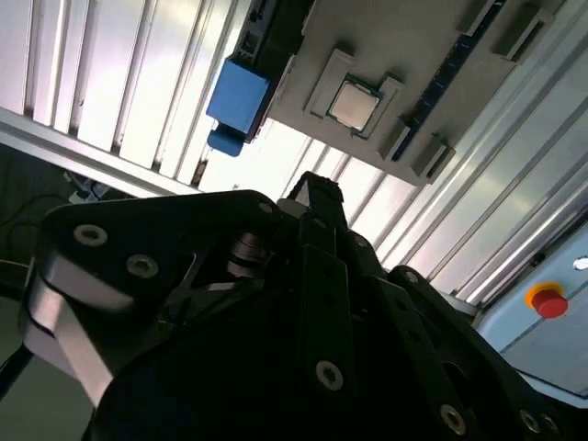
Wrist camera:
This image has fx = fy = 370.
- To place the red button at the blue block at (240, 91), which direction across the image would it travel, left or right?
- Left
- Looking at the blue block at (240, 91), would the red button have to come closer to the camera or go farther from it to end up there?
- Closer
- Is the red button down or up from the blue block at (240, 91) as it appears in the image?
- Down
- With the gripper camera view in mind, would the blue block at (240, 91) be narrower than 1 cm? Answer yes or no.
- No
